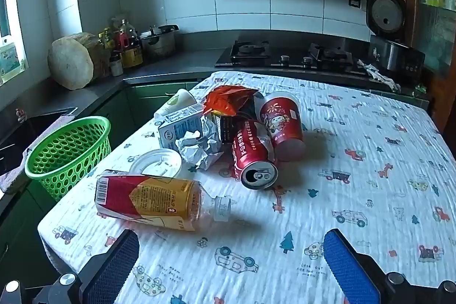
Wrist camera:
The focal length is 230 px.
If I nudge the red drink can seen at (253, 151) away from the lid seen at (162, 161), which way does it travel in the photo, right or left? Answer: right
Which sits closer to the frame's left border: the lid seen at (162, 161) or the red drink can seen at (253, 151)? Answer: the lid
